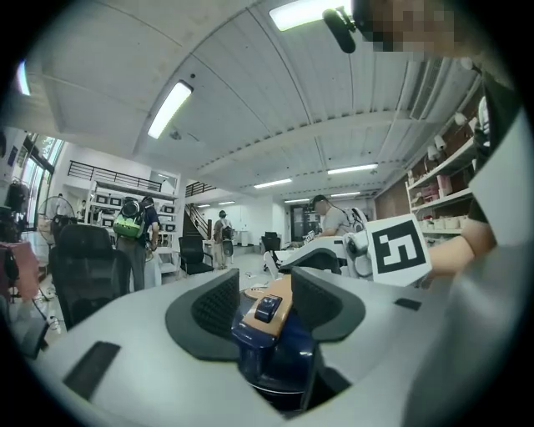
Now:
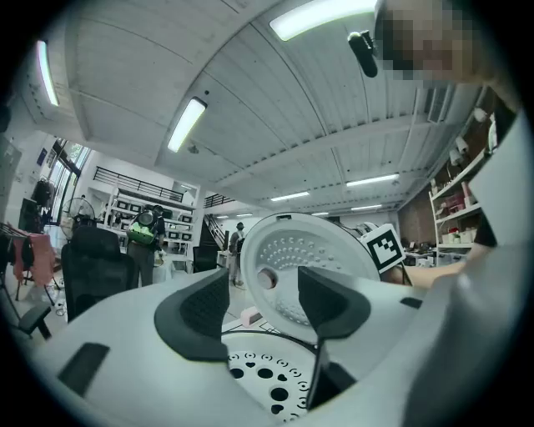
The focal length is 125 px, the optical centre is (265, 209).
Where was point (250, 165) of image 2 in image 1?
[234, 151]
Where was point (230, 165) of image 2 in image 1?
[213, 151]
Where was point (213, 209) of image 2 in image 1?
[194, 198]
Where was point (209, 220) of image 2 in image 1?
[191, 210]
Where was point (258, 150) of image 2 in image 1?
[242, 136]
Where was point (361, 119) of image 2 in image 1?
[346, 111]
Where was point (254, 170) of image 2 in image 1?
[237, 157]
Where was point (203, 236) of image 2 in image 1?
[185, 226]
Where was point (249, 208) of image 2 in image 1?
[232, 196]
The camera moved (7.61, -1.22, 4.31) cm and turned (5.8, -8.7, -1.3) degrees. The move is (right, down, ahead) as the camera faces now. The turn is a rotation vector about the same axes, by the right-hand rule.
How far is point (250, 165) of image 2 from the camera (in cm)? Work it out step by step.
In image 1: (234, 151)
Lens distortion: small
With the camera's turn undone = (234, 151) rotated by (-5.8, 8.7, 1.3) degrees = (255, 166)
Disparity in x = 255 − 250 = 5 px, too small to triangulate
Estimated depth ≈ 278.0 cm
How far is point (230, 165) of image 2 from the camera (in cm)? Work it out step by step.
In image 1: (213, 151)
Lens distortion: too large to triangulate
Estimated depth ≈ 279.0 cm
